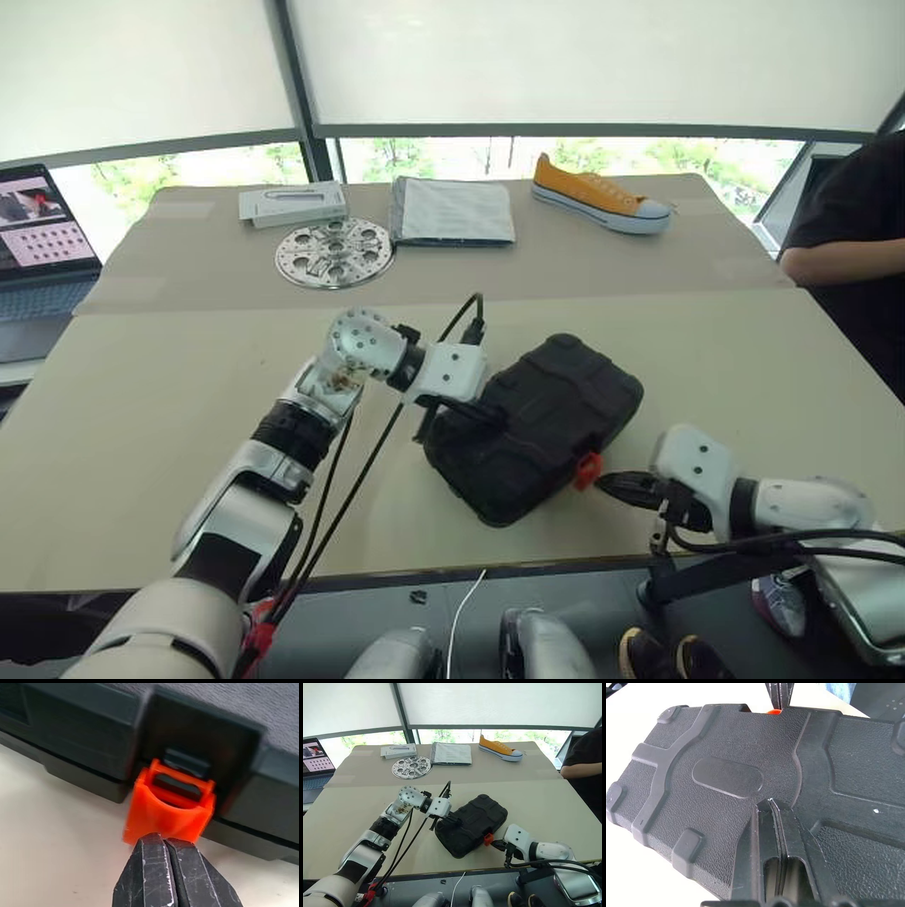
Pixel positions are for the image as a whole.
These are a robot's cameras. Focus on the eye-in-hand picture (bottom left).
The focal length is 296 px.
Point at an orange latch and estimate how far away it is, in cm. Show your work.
Pixel: (169, 804)
Endpoints: (132, 799), (211, 817)
Apparent span = √((211 - 132)² + (817 - 799)²) = 81 px
Actual span ≈ 2.6 cm
Depth = focal length · actual span / apparent span = 296 · 2.6 / 81 = 9.5 cm
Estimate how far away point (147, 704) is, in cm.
8.0
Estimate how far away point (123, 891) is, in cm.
6.8
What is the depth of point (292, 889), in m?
0.13
